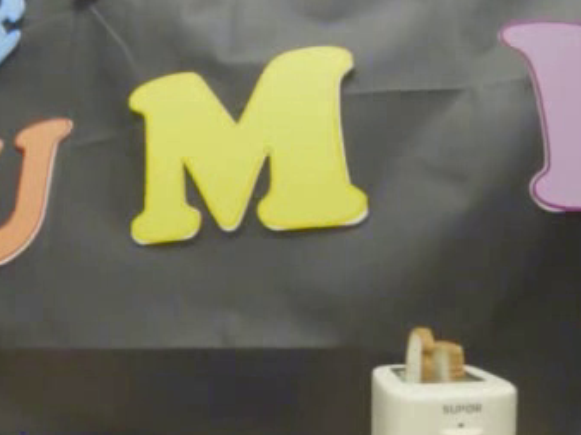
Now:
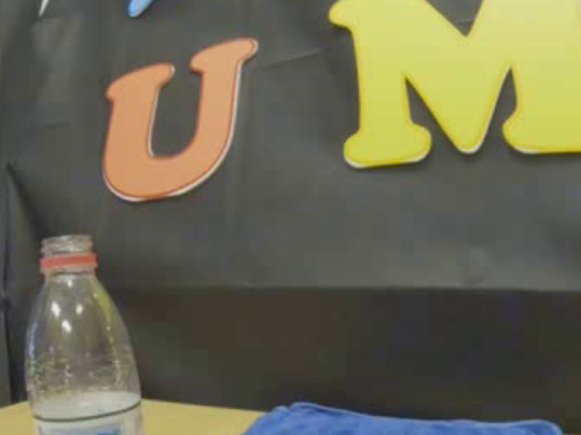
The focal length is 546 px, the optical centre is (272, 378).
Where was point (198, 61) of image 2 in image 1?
[22, 137]
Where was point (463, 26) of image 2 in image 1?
[235, 113]
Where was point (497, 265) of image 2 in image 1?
[248, 326]
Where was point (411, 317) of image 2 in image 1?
[181, 370]
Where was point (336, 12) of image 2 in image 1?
[134, 99]
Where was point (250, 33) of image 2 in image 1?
[68, 111]
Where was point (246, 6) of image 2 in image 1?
[69, 81]
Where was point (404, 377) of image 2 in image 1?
[179, 419]
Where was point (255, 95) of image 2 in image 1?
[66, 173]
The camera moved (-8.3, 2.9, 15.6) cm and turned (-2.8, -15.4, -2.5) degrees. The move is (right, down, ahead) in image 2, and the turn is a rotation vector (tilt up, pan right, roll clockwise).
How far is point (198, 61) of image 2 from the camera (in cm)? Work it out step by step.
In image 1: (22, 137)
Lens distortion: too large to triangulate
Estimated depth ≈ 75.4 cm
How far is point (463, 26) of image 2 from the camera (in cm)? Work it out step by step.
In image 1: (235, 113)
Lens distortion: too large to triangulate
Estimated depth ≈ 51.8 cm
